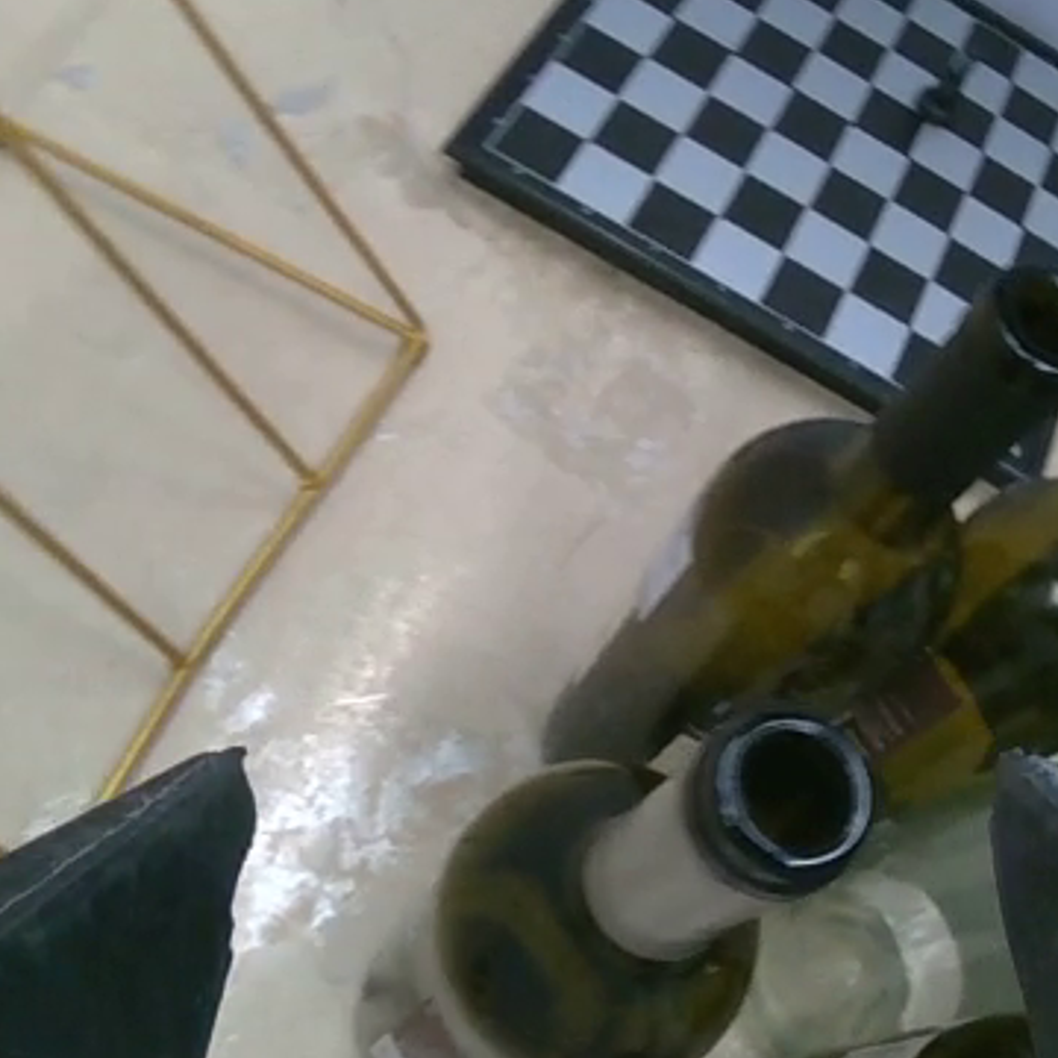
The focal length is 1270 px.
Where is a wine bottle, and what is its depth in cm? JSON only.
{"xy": [800, 571], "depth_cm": 31.3}
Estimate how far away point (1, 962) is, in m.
0.092
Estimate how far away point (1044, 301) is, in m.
0.254
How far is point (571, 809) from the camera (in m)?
0.267
